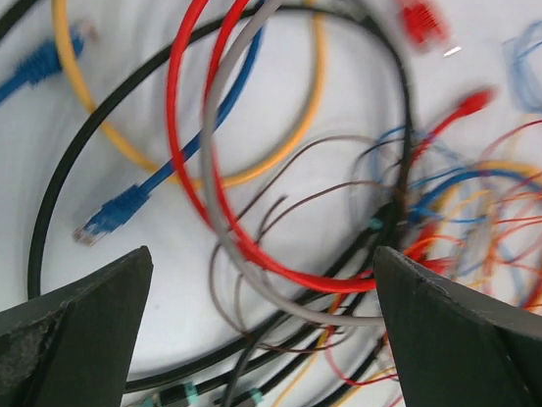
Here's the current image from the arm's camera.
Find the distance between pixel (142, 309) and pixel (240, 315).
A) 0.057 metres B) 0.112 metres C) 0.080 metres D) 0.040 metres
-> B
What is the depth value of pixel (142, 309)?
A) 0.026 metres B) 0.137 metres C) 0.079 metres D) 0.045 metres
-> B
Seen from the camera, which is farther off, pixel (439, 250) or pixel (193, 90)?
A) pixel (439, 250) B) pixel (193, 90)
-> A
